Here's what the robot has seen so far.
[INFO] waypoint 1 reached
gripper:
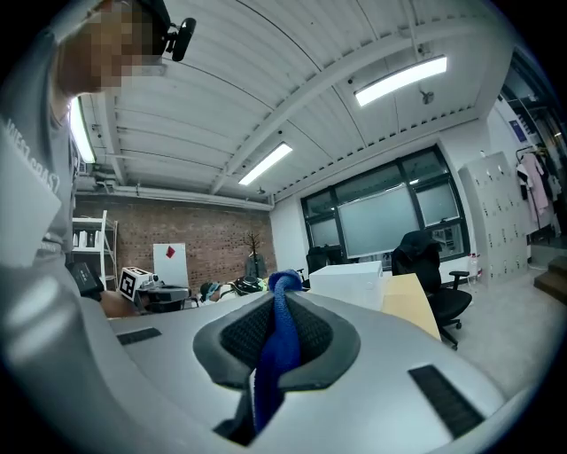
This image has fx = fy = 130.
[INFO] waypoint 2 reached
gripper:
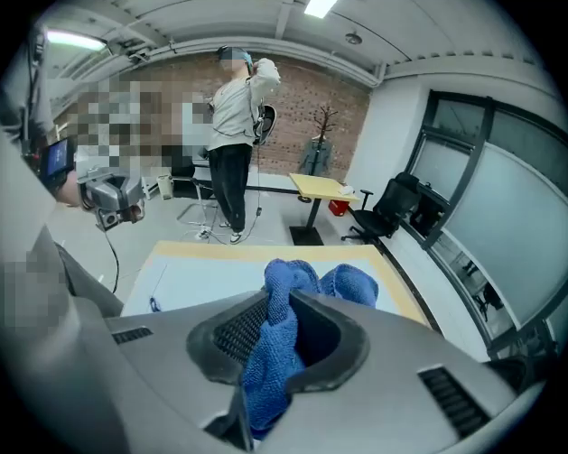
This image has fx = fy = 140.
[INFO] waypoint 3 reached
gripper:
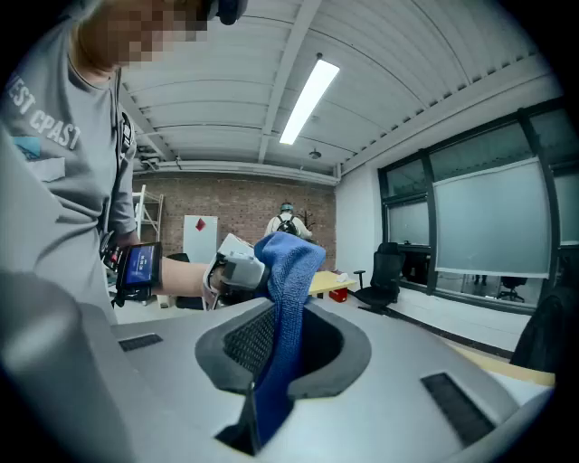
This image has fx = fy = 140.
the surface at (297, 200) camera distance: 10.2 ft
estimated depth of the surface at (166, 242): 7.4 ft
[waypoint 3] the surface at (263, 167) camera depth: 8.1 ft
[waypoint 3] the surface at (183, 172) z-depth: 7.9 ft
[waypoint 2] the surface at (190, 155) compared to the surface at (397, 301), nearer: the surface at (397, 301)
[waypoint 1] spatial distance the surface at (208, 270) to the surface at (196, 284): 1.4 ft
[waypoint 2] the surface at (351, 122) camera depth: 7.2 ft
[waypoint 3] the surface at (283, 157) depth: 9.1 ft
